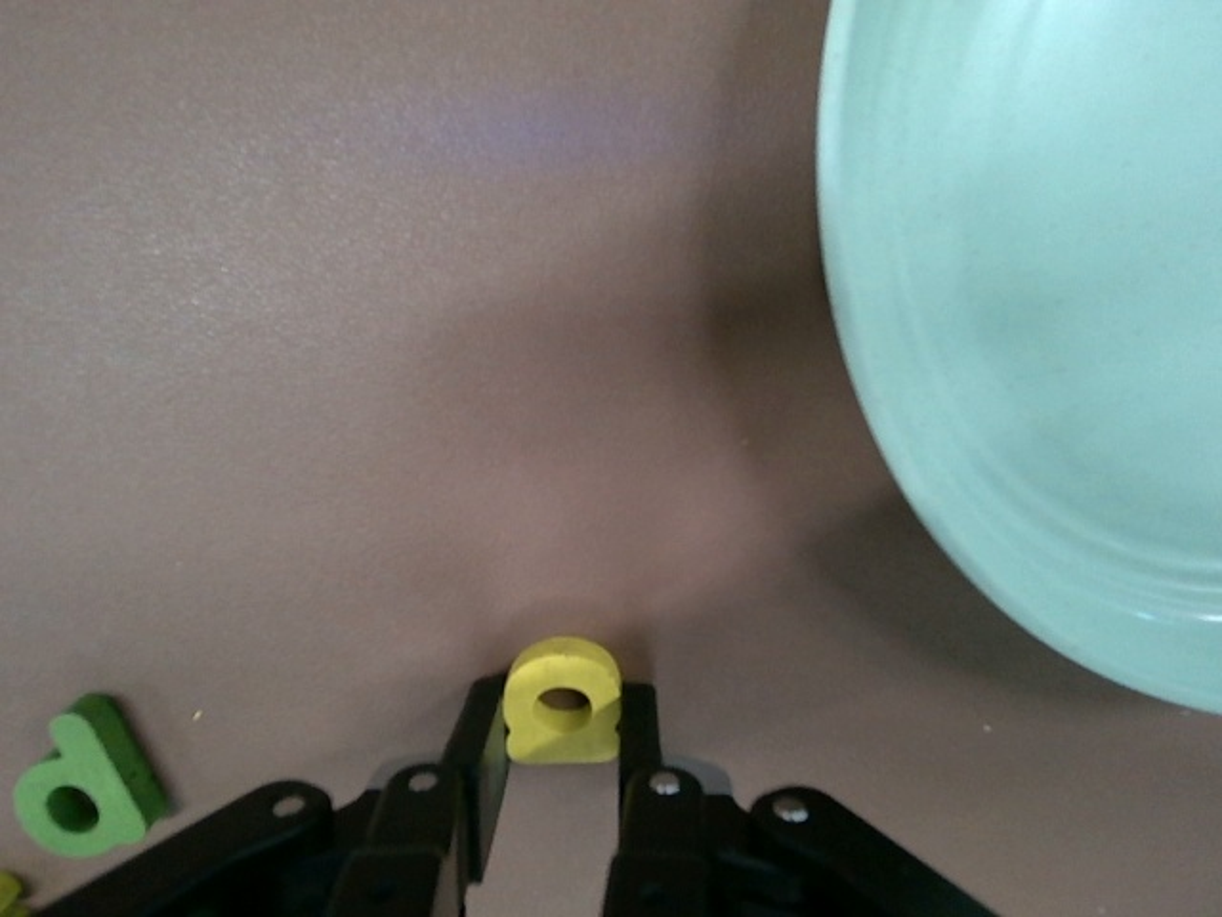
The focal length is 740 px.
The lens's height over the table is 5.5 inches.
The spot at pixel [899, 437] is 1.1 inches above the table.
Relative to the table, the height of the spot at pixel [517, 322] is 0.0 inches.
